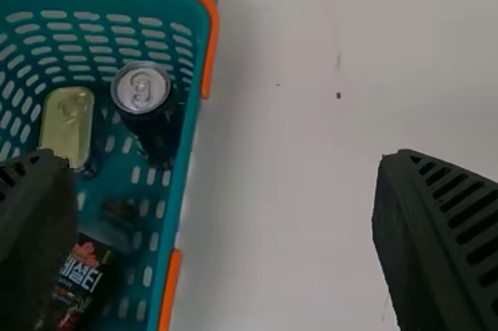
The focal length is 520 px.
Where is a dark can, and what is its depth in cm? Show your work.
Pixel: (142, 88)
Opposite edges: (126, 124), (178, 103)
Apparent span = sqrt((178 - 126)**2 + (124 - 103)**2) = 56 px
True span ~ 5.1 cm
Distance from the camera = focal length * true span / apparent span = 520 * 5.1 / 56 = 47.4 cm
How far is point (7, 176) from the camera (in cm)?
10.5
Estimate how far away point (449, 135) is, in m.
0.47
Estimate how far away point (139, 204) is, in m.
0.59
